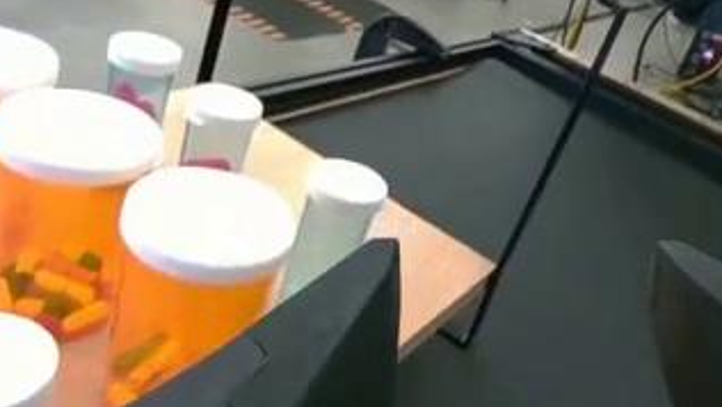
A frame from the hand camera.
<question>Camera-to-orange pill bottles at 55,266 range? A rough figure will do. Use a full sentence.</question>
<answer>The range from the camera to the orange pill bottles at 55,266 is 24 centimeters.</answer>
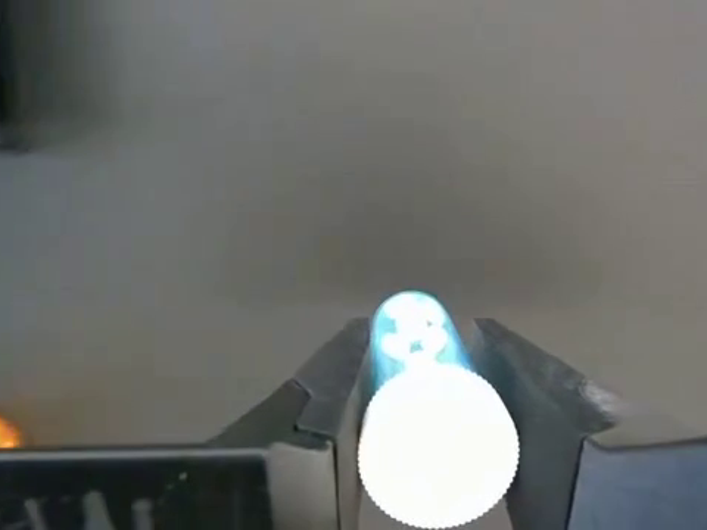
<question>Camera-to-pixel 354,418 range? A rough figure will do. Use a full sentence.</question>
<answer>The range from the camera to pixel 354,418 is 7 centimeters.</answer>
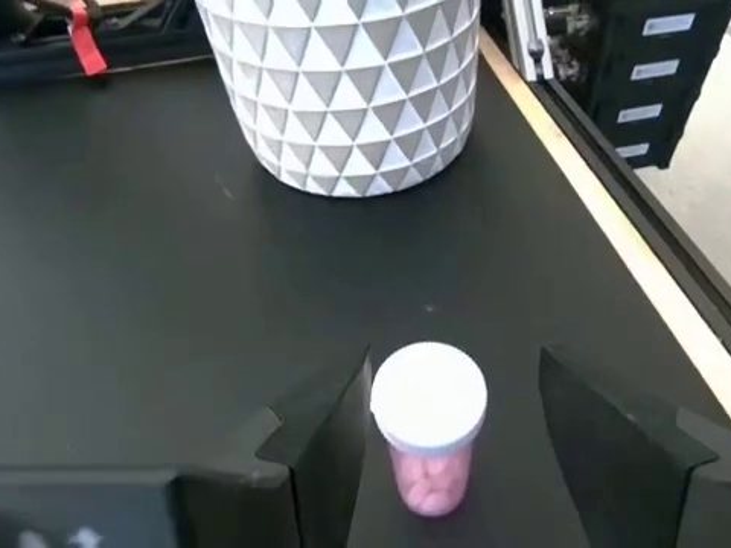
<question>Camera-to-pink bottle at 428,442 range? A rough figure will do. Use a full sentence.</question>
<answer>The range from the camera to the pink bottle at 428,442 is 11 centimeters.</answer>
